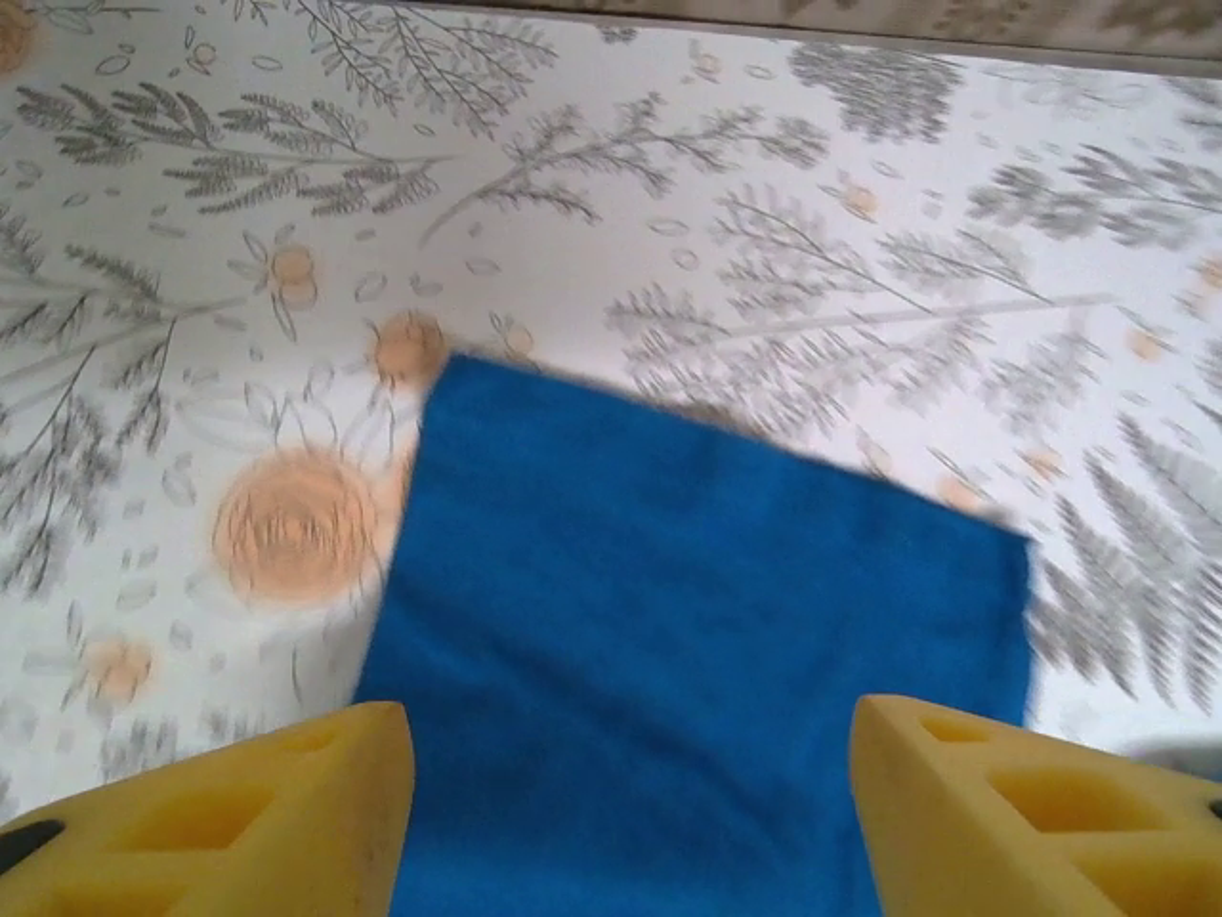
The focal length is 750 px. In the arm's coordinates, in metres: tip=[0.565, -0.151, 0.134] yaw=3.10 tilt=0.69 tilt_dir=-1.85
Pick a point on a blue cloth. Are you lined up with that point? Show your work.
Blue cloth: at (646, 606)
Where the gripper would land if lowered straight down: (555, 679)
Gap right in the image ≈ 0.024 m
Gap up in the image ≈ 0.018 m
Image right, in the arm's axes = (cos(yaw), sin(yaw)) = (cos(3.10), sin(3.10)) = (-0.999, 0.042)
Image up, in the arm's axes = (-sin(yaw), cos(yaw)) = (-0.042, -0.999)
Move = gap right × image right + gap up × image up = 0.024 × (-0.999, 0.042) + 0.018 × (-0.042, -0.999) = (-0.025, -0.017) m
Target = tip + move = (0.565, -0.151) + (-0.025, -0.017) = (0.540, -0.168) m
Distance to move = √((-0.025)² + (-0.017)²) = 0.030 m
Lined up (within 0.02 m)? 0.030 ≥ 0.02, so no
